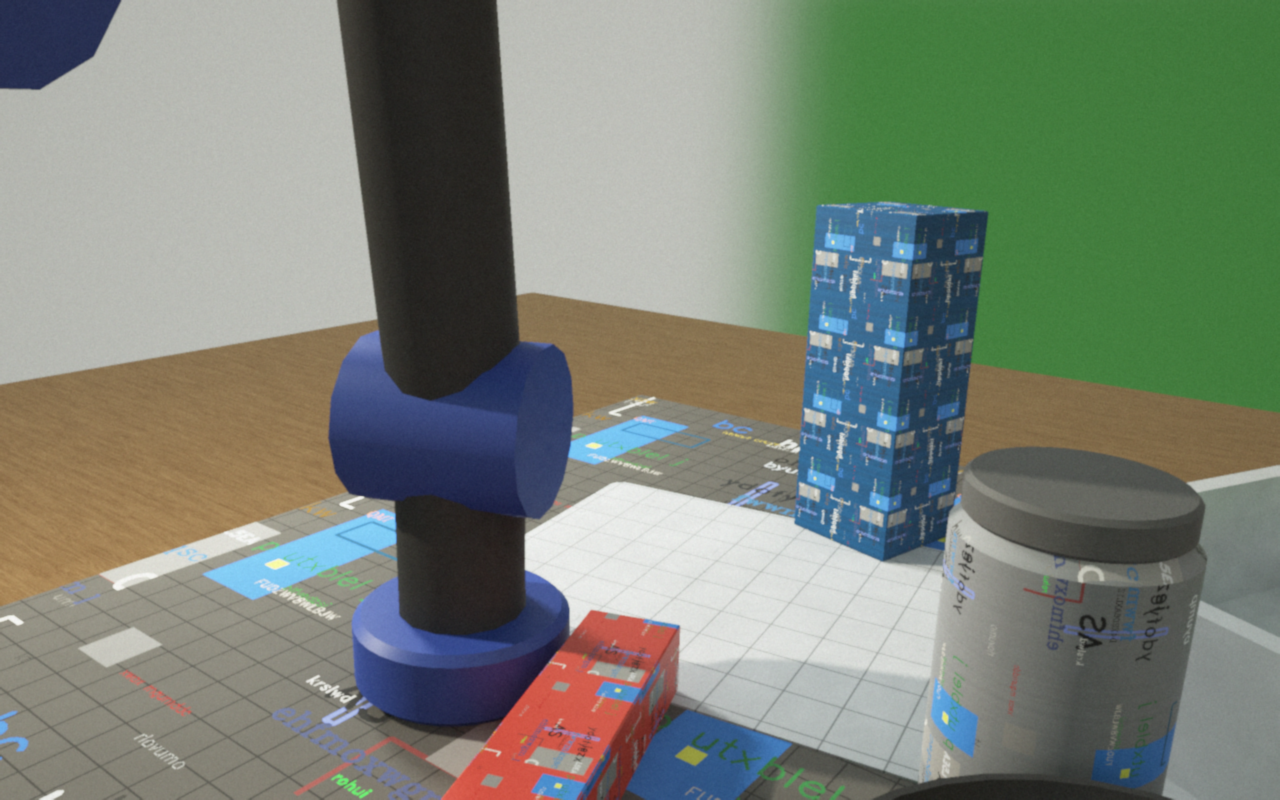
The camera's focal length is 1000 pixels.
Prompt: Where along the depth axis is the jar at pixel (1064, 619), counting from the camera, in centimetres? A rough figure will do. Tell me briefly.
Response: 32 centimetres from the camera.

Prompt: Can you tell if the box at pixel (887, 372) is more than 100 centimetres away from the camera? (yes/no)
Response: No

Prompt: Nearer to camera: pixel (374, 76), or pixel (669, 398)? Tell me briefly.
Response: Closer: pixel (374, 76)

